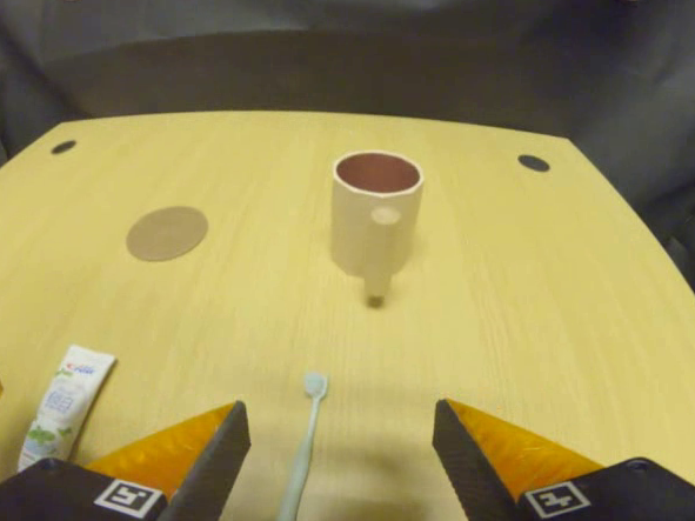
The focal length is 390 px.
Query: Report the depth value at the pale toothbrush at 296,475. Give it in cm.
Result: 20.8 cm or so.
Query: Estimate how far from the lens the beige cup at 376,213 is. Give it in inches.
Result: Around 10.4 in.
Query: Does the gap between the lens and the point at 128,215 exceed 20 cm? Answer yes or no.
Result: yes
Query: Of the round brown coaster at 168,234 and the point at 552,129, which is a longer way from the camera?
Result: The farther one is the point at 552,129.
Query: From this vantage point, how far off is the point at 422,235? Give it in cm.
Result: Estimated at 40.6 cm.
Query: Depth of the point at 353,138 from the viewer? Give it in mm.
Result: About 580 mm from the camera.
